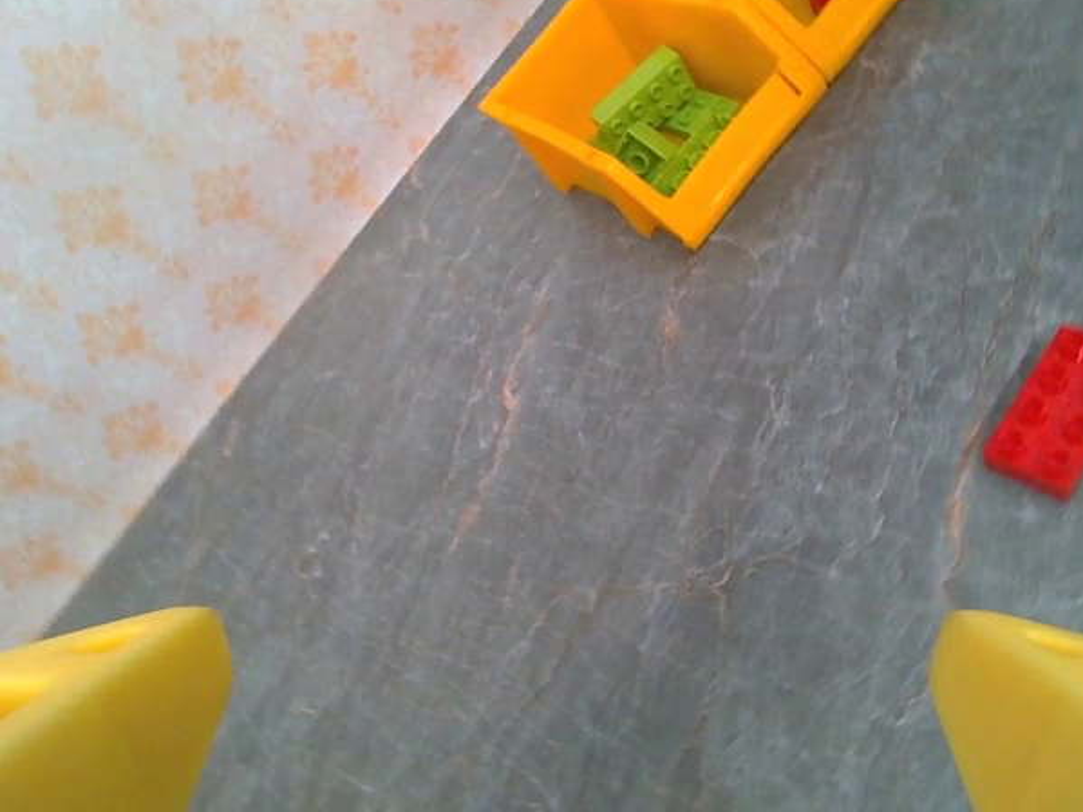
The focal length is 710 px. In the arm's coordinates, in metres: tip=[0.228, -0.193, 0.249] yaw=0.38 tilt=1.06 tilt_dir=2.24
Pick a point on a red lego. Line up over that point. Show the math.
Red lego: pixel (1069, 409)
Going straight down, the gripper lands at: (872, 747)
Error right in the image ≈ 0.099 m
Error up in the image ≈ 0.111 m
Image right, in the arm's axes = (cos(yaw), sin(yaw)) = (cos(0.38), sin(0.38)) = (0.929, 0.371)
Image up, in the arm's axes = (-sin(yaw), cos(yaw)) = (-0.371, 0.929)
Move = error right · image right + error up · image up = 0.099 · (0.929, 0.371) + 0.111 · (-0.371, 0.929) = (0.051, 0.140) m
Target = tip + move = (0.228, -0.193) + (0.051, 0.140) = (0.279, -0.053) m
Length of the move = √(0.051² + 0.140²) = 0.149 m
Already lined up (within 0.02 m)? 0.149 ≥ 0.02, so no
